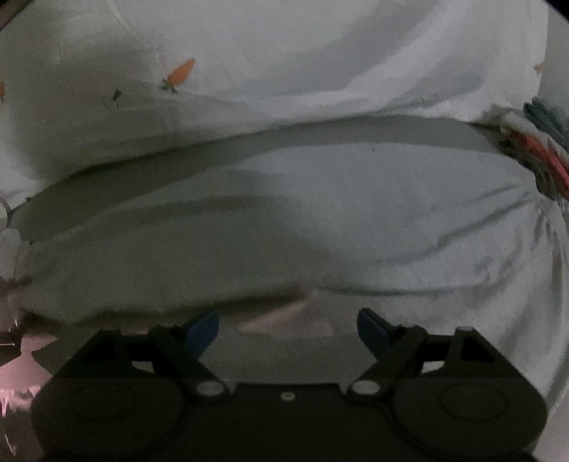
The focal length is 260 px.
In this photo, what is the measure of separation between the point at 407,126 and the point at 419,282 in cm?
36.1

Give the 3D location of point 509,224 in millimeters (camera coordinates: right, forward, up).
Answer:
(303, 276, 29)

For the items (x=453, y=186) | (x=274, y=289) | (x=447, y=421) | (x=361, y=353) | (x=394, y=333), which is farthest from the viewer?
(x=453, y=186)

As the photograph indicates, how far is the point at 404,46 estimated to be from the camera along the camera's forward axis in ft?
1.095

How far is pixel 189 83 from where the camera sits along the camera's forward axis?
0.338 metres

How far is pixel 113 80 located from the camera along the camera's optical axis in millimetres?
300

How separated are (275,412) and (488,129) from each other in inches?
27.80

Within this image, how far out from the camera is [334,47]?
0.329 metres

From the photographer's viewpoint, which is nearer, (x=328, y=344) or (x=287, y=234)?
(x=328, y=344)

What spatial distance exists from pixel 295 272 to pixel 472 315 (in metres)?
0.184

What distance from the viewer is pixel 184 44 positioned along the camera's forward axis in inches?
11.34

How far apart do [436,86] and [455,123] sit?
11.3 cm

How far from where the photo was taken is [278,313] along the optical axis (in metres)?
0.228

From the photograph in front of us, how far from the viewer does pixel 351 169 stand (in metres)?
0.357

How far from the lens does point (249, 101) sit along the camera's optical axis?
1.261 feet

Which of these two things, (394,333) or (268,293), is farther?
(268,293)

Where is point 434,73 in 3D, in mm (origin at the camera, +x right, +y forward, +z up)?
(278, 378, 334)
